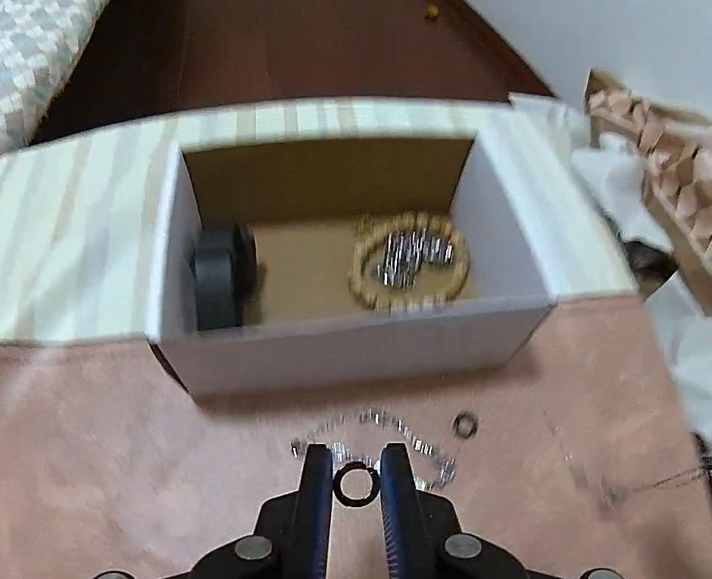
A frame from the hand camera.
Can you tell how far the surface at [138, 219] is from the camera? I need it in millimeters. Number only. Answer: 291
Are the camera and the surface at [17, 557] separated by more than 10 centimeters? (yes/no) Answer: Yes.
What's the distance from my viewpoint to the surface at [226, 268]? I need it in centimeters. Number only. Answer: 22.2
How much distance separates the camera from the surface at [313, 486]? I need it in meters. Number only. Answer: 0.099
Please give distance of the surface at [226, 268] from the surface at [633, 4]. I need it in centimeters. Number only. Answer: 105.4
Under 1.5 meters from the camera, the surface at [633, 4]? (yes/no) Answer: Yes.
